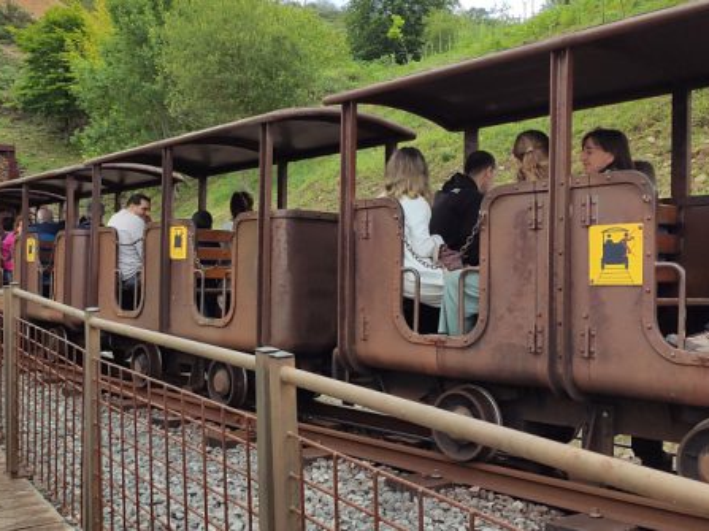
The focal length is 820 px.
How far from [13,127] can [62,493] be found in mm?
50702

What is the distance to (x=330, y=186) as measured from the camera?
23117 mm

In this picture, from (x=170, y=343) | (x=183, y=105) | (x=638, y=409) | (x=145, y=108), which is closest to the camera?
(x=170, y=343)

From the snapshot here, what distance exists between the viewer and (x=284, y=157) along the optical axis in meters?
7.80

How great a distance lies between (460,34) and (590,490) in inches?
1707

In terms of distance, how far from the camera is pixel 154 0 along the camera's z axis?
41.0 meters

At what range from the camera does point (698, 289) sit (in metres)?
5.14

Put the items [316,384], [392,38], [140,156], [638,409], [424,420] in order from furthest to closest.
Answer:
[392,38]
[140,156]
[638,409]
[316,384]
[424,420]

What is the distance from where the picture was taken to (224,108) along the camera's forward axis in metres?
26.8

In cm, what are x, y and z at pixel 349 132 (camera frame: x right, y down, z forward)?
(-3, -89, 544)

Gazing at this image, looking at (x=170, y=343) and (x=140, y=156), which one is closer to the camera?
(x=170, y=343)

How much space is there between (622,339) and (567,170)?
86cm

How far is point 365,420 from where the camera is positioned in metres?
6.06

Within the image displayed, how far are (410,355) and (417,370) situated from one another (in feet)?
0.32

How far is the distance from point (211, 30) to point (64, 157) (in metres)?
22.0

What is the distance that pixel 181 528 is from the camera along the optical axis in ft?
13.5

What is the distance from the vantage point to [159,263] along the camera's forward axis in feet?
23.1

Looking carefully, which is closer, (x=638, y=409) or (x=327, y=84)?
(x=638, y=409)

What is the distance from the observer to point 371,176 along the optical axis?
822 inches

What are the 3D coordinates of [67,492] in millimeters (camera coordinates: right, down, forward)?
(-1636, 1294, 4532)

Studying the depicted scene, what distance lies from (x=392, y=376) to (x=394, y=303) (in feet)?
2.05

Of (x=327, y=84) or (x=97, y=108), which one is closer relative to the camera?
(x=327, y=84)

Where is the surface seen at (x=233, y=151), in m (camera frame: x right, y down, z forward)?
(-1.16, -1.10, 7.79)
